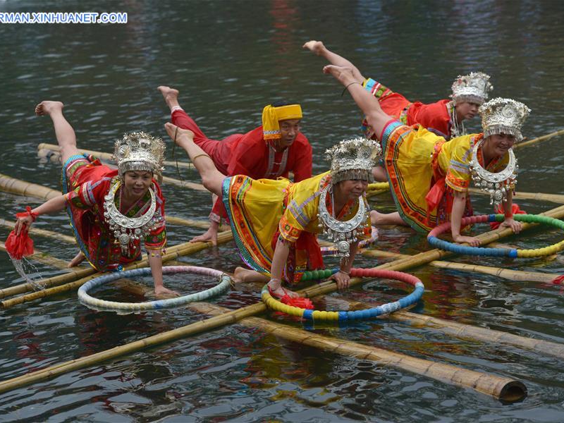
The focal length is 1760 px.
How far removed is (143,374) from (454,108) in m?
8.40

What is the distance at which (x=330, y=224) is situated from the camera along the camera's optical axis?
14.7 metres

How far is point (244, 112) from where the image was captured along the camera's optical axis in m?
31.7

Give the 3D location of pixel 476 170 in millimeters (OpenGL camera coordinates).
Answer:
(1909, 405, -17337)

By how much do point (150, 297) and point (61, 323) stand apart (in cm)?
124

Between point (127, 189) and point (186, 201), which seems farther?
point (186, 201)

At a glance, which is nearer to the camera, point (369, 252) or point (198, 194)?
point (369, 252)

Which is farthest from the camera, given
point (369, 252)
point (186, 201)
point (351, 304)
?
point (186, 201)

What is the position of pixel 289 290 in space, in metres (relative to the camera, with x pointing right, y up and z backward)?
(0.07, -0.70, -15.68)

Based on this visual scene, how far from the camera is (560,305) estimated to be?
14.5 meters

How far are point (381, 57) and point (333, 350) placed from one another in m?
27.4

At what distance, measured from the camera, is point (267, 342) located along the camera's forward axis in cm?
1382

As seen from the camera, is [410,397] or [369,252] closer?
[410,397]

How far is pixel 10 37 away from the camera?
5344 cm

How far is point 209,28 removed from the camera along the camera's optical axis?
5238 centimetres

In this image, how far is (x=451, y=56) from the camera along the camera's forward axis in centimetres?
3902

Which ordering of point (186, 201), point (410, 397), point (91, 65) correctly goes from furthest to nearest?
point (91, 65) > point (186, 201) > point (410, 397)

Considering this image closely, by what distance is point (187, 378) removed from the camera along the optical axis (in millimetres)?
12651

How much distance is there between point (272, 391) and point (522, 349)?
1975mm

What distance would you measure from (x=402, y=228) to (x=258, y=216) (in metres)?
4.27

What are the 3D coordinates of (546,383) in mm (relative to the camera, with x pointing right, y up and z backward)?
(1780, -1157, -11884)

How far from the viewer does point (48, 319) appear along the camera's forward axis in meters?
15.2

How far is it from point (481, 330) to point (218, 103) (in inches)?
805
